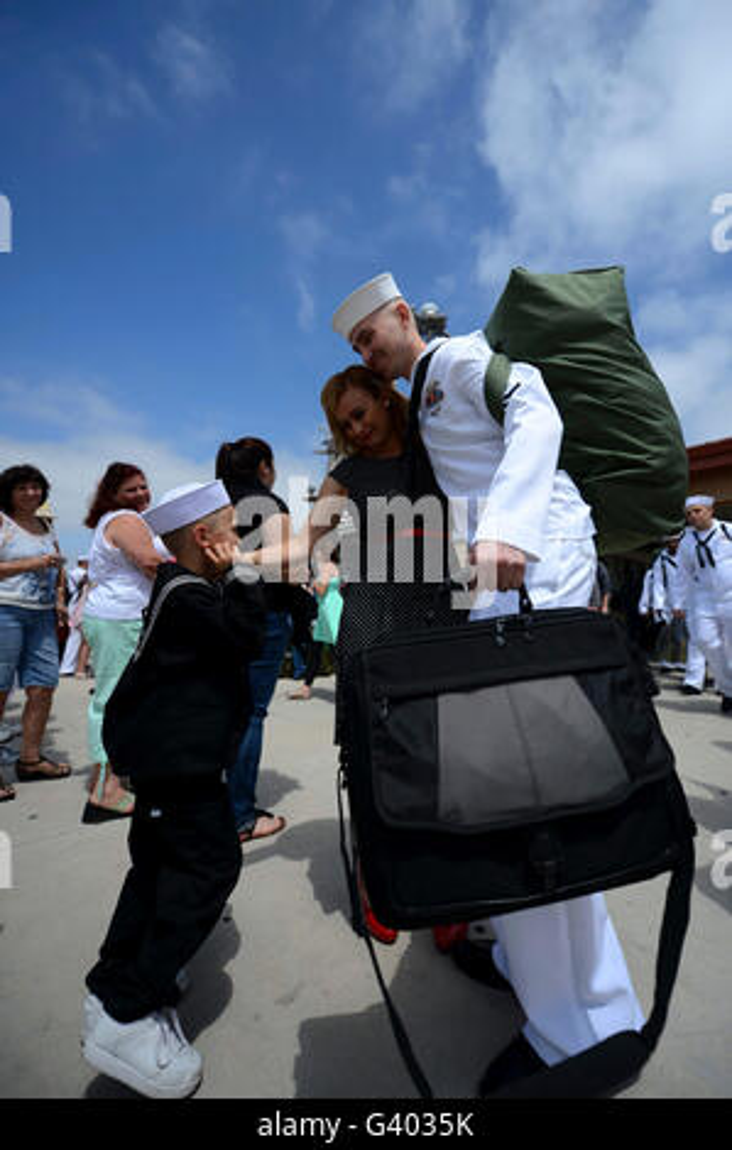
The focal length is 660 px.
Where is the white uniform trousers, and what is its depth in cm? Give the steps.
Position in the image: (574, 931)
Edge pixels: (549, 544), (569, 1053)
Span in the image = √((569 − 549)² + (1053 − 544)²) = 509 px
Physical span ≈ 92.8 cm
Depth = focal length × physical span ÷ span in the image = 660 × 92.8 ÷ 509 = 120.3 cm
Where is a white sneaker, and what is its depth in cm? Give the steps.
Position in the image: (140, 1050)
Edge pixels: (84, 1023), (199, 1080)
Span in the image = √((199 − 84)² + (1080 − 1023)²) = 128 px
Physical span ≈ 24.4 cm
Depth = focal length × physical span ÷ span in the image = 660 × 24.4 ÷ 128 = 125.8 cm
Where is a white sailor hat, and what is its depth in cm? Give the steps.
Position in the image: (187, 505)
Edge pixels: (145, 522), (226, 490)
Span in the image = √((226 − 145)² + (522 − 490)²) = 87 px
Physical span ≈ 19.6 cm
Depth = focal length × physical span ÷ span in the image = 660 × 19.6 ÷ 87 = 148.7 cm
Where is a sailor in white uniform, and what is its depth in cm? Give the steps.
Position in the image: (554, 576)
Edge pixels: (385, 275), (583, 1046)
Span in the image = √((583 − 385)² + (1046 − 275)²) = 796 px
Physical span ≈ 146.1 cm
Depth = focal length × physical span ÷ span in the image = 660 × 146.1 ÷ 796 = 121.1 cm
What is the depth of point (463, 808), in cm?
99.2
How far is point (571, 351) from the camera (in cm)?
129.2
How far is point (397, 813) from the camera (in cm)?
99.0
